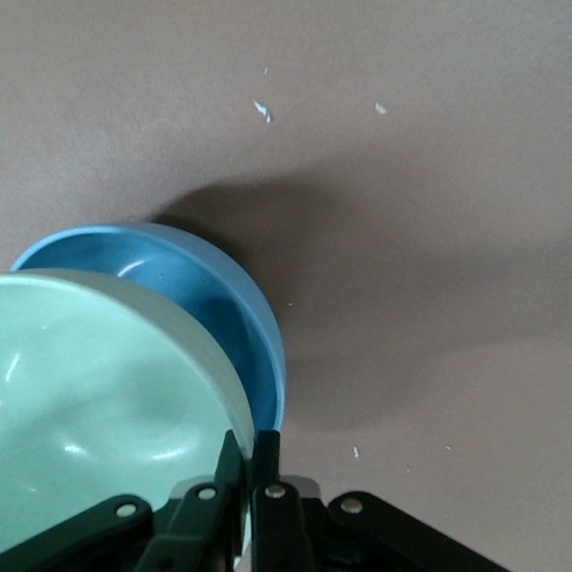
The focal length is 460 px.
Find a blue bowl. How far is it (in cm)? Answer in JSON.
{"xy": [206, 288], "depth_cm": 22.8}
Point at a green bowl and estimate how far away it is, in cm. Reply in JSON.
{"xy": [61, 390], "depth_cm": 19.3}
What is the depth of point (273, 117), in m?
0.194
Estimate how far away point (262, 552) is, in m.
0.088
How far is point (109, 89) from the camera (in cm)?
20.5
